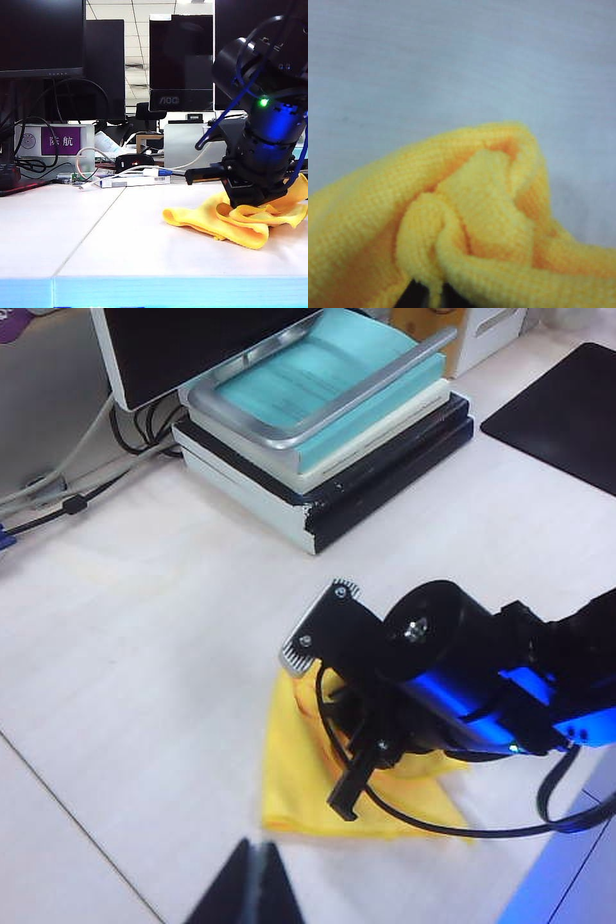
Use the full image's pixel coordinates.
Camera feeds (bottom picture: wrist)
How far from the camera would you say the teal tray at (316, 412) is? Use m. Relative to the camera, the teal tray at (316, 412) sits at a depth of 0.589 metres.
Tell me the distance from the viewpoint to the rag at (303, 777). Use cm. From the lens, the rag at (303, 777) is about 44.9 centimetres away.
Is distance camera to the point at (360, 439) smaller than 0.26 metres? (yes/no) no
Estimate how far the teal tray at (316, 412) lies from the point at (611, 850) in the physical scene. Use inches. As the crow flies, the point at (611, 850) to the teal tray at (316, 412) is 41.5 inches.
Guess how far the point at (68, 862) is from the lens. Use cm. The distance from the camera to the point at (68, 862) is 41.6 centimetres.
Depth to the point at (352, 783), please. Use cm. From the lens, the point at (352, 783) is about 37.1 centimetres away.
